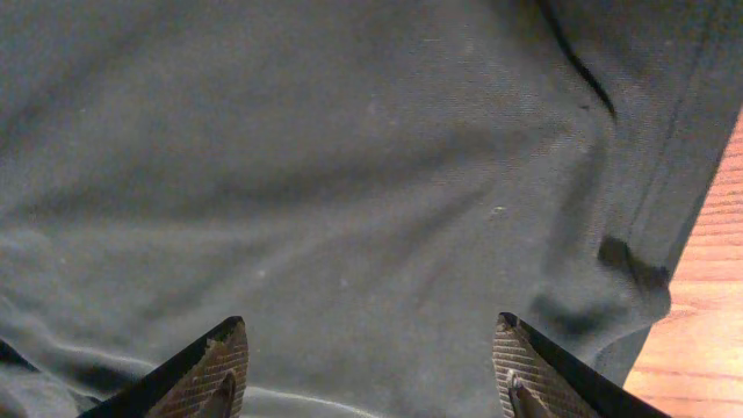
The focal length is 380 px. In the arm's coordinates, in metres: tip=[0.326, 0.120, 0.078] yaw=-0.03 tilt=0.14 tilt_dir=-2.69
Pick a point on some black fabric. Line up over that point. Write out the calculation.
Black fabric: pixel (362, 173)
Going straight down, the gripper lands at: (393, 189)
Gap right in the picture ≈ -0.014 m
Gap up in the picture ≈ 0.007 m
Picture right, in the arm's axes = (cos(yaw), sin(yaw)) = (cos(-0.03), sin(-0.03)) = (1.000, -0.030)
Picture up, in the arm's axes = (-sin(yaw), cos(yaw)) = (0.030, 1.000)
Move = gap right × picture right + gap up × picture up = -0.014 × (1.000, -0.030) + 0.007 × (0.030, 1.000) = (-0.014, 0.007) m
Target = tip + move = (0.326, 0.120) + (-0.014, 0.007) = (0.312, 0.127) m
Distance to move = √((-0.014)² + 0.007²) = 0.016 m
Lined up before moving (within 0.02 m)? 0.016 < 0.02, so yes
